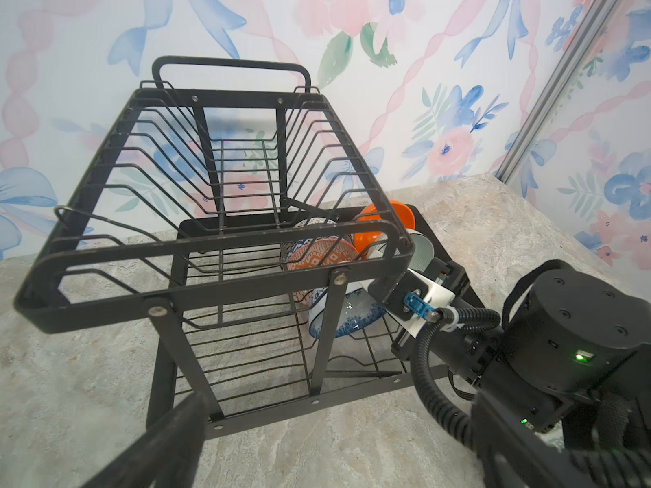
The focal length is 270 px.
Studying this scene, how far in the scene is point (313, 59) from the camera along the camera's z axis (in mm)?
437

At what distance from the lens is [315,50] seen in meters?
0.430

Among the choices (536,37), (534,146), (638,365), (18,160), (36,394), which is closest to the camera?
(638,365)

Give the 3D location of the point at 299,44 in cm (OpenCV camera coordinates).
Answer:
(-3.8, -27.8, 41.7)

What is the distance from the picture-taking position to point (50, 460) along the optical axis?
285 mm

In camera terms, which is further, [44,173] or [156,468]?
[44,173]

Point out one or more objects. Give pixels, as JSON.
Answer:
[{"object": "orange-white patterned bowl", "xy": [318, 255]}, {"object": "blue-white floral bowl", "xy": [348, 318]}]

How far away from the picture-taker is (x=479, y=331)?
0.224 metres

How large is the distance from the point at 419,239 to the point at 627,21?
0.630 metres

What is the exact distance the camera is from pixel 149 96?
30.3 centimetres

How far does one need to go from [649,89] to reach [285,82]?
70.4cm

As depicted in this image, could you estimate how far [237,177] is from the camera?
513 millimetres

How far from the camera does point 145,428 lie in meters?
0.308

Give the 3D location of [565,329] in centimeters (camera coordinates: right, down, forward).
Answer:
(13.7, 4.6, 14.8)

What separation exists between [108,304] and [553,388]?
277 millimetres

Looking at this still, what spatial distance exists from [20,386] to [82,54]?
0.368 metres

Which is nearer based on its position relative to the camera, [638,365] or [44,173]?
[638,365]

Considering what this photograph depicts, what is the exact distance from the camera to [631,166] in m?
0.550
